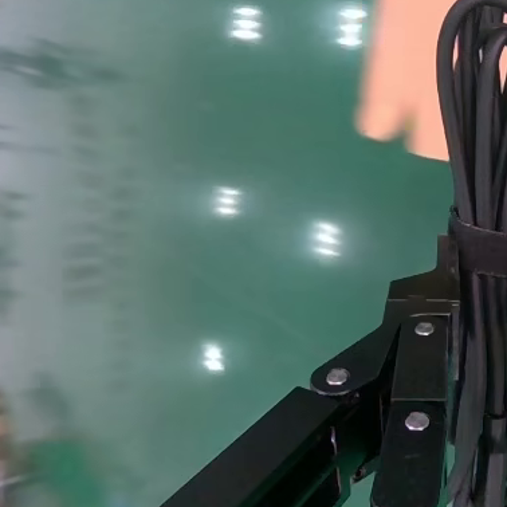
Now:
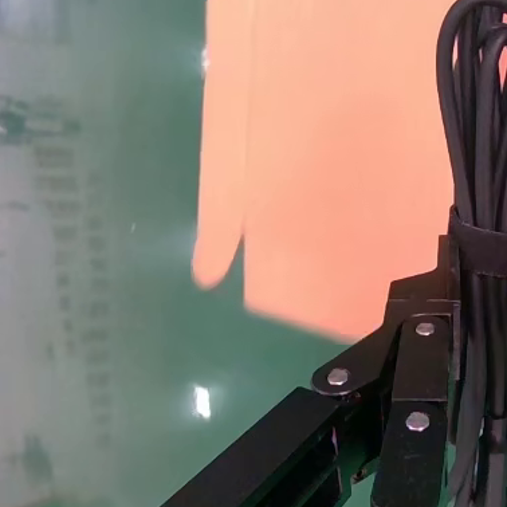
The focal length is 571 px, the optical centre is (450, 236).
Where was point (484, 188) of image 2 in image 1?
on the gripper
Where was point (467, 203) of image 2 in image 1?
on the gripper
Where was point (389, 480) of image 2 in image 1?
on the gripper
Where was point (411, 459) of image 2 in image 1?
on the gripper
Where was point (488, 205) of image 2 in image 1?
on the gripper
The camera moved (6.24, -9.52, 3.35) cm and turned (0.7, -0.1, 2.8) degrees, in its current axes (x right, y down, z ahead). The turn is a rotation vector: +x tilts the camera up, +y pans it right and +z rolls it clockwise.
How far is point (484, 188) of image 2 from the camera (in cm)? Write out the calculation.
In image 1: it moves with the camera, so can't triangulate
Depth ≈ 15.0 cm
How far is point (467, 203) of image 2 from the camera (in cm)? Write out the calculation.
In image 1: it moves with the camera, so can't triangulate
Depth ≈ 15.4 cm
